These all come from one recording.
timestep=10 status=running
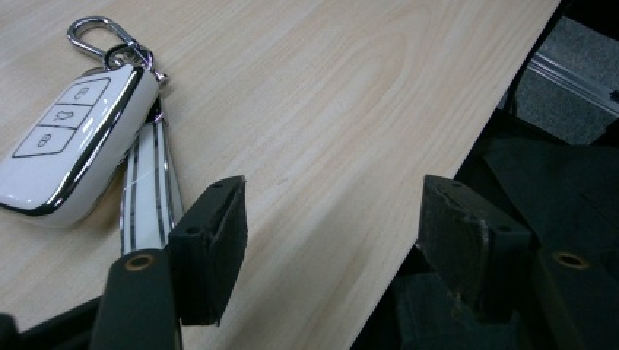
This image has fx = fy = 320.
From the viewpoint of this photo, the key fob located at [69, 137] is 0.111 meters away.
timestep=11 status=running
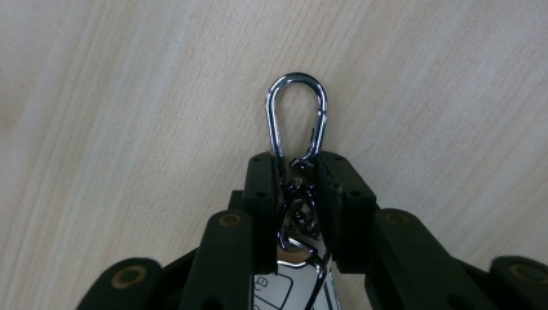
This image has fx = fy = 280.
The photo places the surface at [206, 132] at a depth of 0.109 meters.
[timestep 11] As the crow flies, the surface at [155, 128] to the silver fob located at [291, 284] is 0.077 meters.
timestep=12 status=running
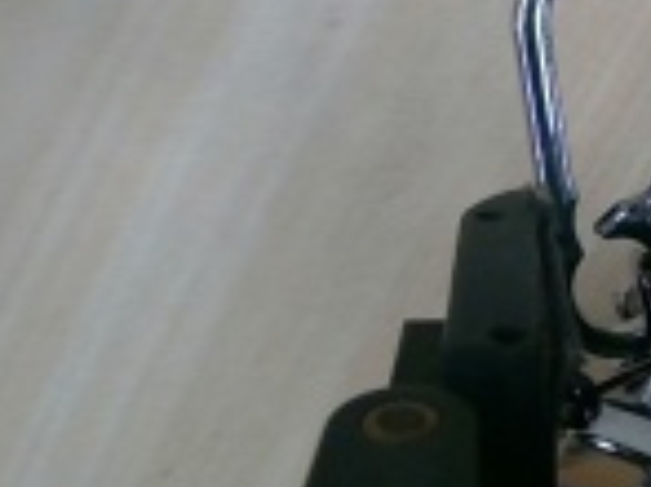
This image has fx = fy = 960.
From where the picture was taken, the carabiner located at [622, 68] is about 0.154 meters away.
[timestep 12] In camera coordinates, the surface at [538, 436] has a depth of 0.076 meters.
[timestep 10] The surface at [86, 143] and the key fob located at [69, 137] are 0.008 meters apart.
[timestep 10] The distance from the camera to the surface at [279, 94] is 0.153 meters.
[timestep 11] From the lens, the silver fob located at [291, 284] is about 0.095 meters away.
